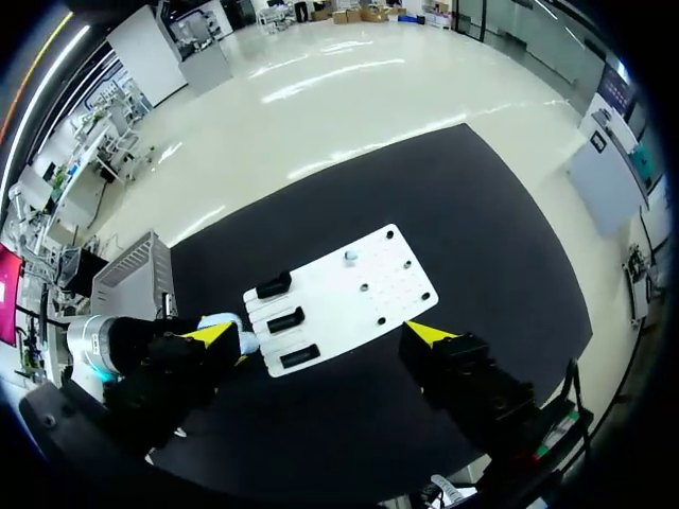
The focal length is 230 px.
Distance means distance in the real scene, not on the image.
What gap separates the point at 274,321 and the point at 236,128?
2.221 m

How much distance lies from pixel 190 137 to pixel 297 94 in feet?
4.427

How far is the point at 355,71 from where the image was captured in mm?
2020

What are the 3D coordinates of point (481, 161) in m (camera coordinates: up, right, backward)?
(0.208, 0.374, -0.421)

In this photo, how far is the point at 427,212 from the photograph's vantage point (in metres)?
0.390

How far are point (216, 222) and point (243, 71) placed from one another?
380.6 centimetres

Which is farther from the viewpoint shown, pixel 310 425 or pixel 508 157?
pixel 508 157

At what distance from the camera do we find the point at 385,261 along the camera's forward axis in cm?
36.1

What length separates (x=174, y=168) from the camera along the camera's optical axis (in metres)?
1.880

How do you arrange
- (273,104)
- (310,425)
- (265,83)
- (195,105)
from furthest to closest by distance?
1. (195,105)
2. (265,83)
3. (273,104)
4. (310,425)

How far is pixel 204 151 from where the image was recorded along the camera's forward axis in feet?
6.143

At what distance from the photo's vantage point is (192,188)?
5.510 ft

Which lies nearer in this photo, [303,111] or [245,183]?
[245,183]

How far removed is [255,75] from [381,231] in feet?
11.411

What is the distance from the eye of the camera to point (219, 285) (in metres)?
0.397

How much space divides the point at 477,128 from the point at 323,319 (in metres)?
2.020

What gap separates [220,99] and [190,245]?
304.2cm

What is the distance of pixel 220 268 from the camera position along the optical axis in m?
0.411

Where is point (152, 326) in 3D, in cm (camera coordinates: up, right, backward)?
(-9.2, -20.4, -19.2)

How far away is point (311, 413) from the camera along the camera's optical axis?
0.286m

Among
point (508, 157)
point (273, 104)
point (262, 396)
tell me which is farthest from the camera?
point (273, 104)

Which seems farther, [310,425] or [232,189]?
[232,189]

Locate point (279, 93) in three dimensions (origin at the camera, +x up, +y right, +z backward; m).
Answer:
(1.730, -0.529, -2.056)
